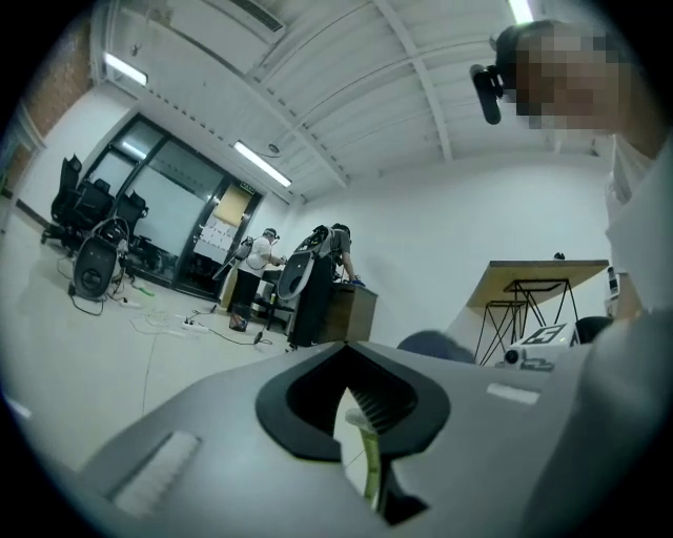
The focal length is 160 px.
<question>Distance of the spot at pixel 249,289 from camera < 1.6 meters? True or false?</question>
<answer>false</answer>
<question>From where the camera is, is the spot at pixel 481,227 the more distant one compared to the spot at pixel 192,236? True or false?</question>
<answer>false</answer>
<question>Need to know how much deeper the spot at pixel 253,313 is than the spot at pixel 369,307. (in meters)</question>
<answer>1.03 meters</answer>
<question>How far is the spot at pixel 324,318 from me, looking through this camera? (in meters)</question>
<answer>1.47 meters</answer>
<question>quick q: the spot at pixel 260,308 under 6 meters from the cam? True or false?</question>
<answer>true</answer>
<question>How much is the distance from the spot at pixel 369,307 to the spot at pixel 192,236? (in meters)</question>
<answer>3.21 meters</answer>
<question>Please determine how far apart the spot at pixel 260,308 and the spot at pixel 324,318 are. (in meters)</question>
<answer>1.81 meters</answer>
